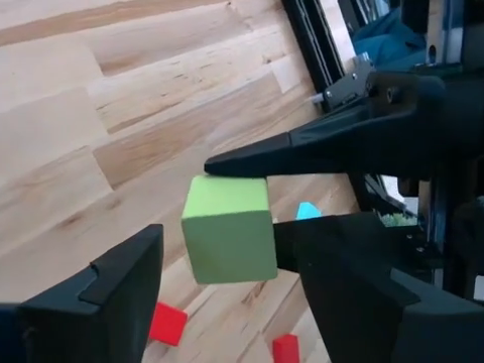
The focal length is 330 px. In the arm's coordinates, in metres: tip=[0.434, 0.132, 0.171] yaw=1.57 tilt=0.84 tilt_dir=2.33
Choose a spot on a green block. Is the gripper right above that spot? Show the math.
Green block: pixel (227, 222)
Where the gripper would land: (216, 242)
Error right in the image ≈ 0.001 m
Error up in the image ≈ 0.006 m
Image right, in the arm's axes = (cos(yaw), sin(yaw)) = (cos(1.57), sin(1.57)) = (0.001, 1.000)
Image up, in the arm's axes = (-sin(yaw), cos(yaw)) = (-1.000, 0.001)
Move = error right · image right + error up · image up = 0.001 · (0.001, 1.000) + 0.006 · (-1.000, 0.001) = (-0.006, 0.001) m
New position = tip + move = (0.434, 0.132) + (-0.006, 0.001) = (0.428, 0.133) m
Length of the move = √((-0.006)² + 0.001²) = 0.006 m
Lined up (within 0.02 m)? 0.006 < 0.02, so yes
